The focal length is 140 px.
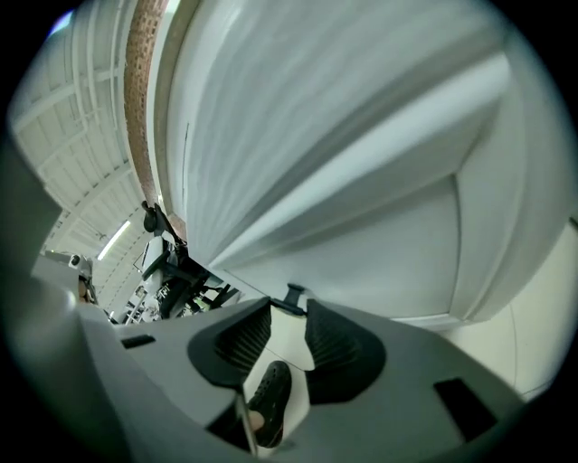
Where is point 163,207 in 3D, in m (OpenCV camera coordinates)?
(-0.657, -0.124, 0.565)

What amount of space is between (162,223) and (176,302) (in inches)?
23.44

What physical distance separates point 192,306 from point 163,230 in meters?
0.638

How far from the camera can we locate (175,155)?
0.322m

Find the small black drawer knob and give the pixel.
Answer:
(293, 292)

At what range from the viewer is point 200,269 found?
2.829ft

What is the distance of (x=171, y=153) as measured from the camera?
0.318m

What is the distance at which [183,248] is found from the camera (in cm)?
80.2

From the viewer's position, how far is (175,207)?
599mm

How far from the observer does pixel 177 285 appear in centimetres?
72.7

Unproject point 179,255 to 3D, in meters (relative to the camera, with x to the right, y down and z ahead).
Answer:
(-0.744, 0.164, 0.784)

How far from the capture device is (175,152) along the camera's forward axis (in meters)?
0.310

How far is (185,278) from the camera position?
737 mm

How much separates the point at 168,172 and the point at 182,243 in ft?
2.056
